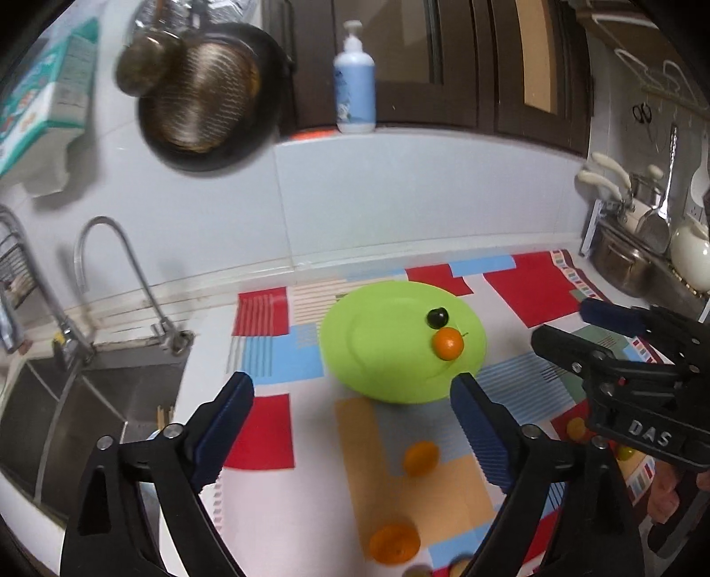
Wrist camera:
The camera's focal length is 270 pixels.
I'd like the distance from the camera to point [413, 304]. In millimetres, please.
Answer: Maybe 403 mm.
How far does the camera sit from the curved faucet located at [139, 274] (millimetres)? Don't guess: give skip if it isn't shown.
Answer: Depth: 298 mm.
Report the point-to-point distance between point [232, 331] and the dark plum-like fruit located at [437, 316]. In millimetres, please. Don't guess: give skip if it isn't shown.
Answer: My estimate is 295 mm.
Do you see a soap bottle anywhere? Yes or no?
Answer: yes
